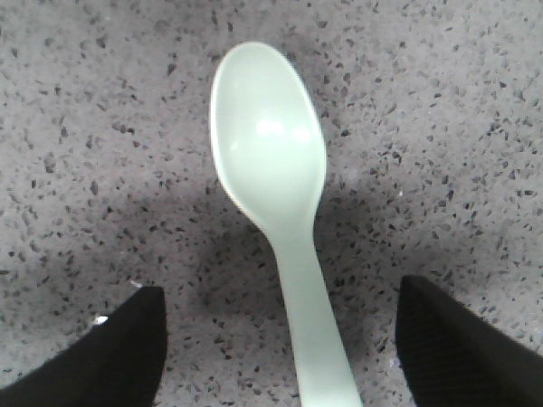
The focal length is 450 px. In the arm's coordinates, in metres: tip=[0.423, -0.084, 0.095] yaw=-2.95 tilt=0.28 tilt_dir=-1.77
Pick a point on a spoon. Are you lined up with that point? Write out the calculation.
Spoon: pixel (268, 146)
Going straight down, the gripper lands at: (265, 275)
Gap right in the image ≈ -0.001 m
Gap up in the image ≈ 0.044 m
Image right, in the arm's axes = (cos(yaw), sin(yaw)) = (cos(-2.95), sin(-2.95)) = (-0.982, -0.190)
Image up, in the arm's axes = (-sin(yaw), cos(yaw)) = (0.190, -0.982)
Move = gap right * image right + gap up * image up = -0.001 * (-0.982, -0.190) + 0.044 * (0.190, -0.982) = (0.009, -0.043) m
Goal = tip + move = (0.423, -0.084) + (0.009, -0.043) = (0.432, -0.127) m
Length of the move = sqrt(0.009^2 + (-0.043)^2) = 0.044 m
Lined up (within 0.02 m)? 0.044 >= 0.02, so no
